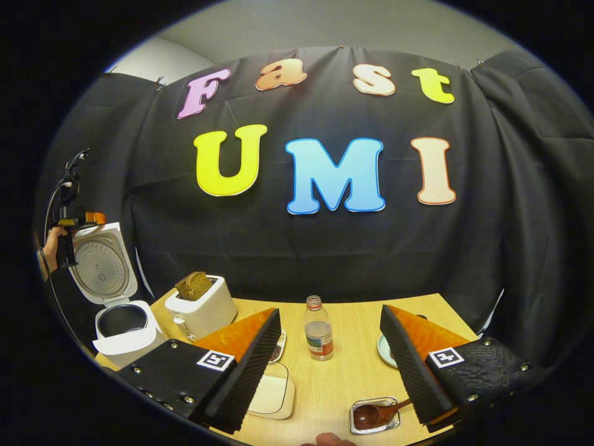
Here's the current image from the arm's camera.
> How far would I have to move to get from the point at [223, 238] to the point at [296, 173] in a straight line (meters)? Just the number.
0.411
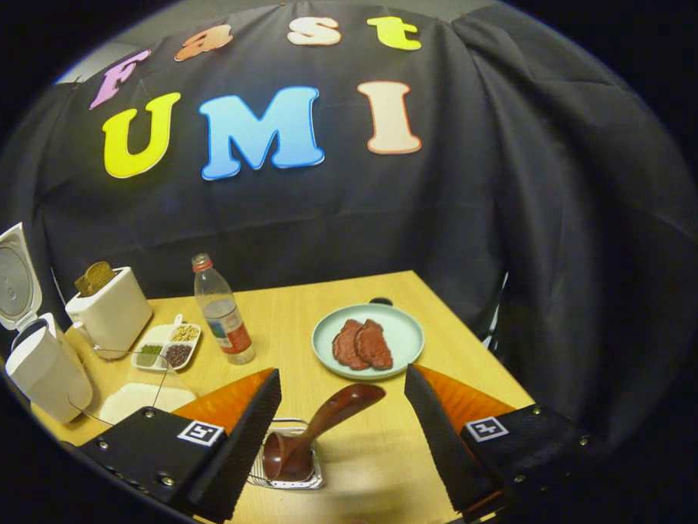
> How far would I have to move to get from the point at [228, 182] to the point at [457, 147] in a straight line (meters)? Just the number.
0.734
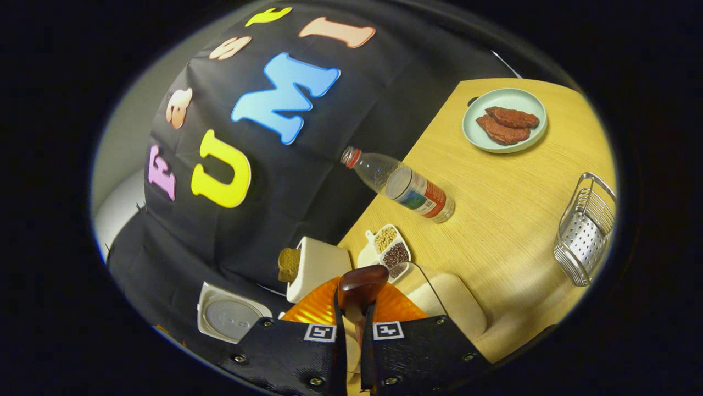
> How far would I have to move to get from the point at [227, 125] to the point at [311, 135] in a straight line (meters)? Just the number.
0.382
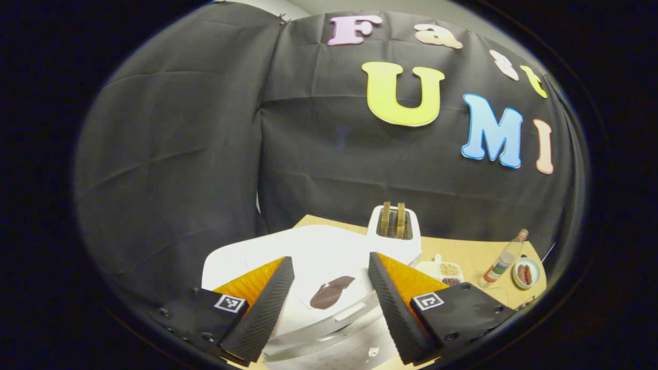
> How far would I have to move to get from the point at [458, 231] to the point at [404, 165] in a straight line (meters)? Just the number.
0.438
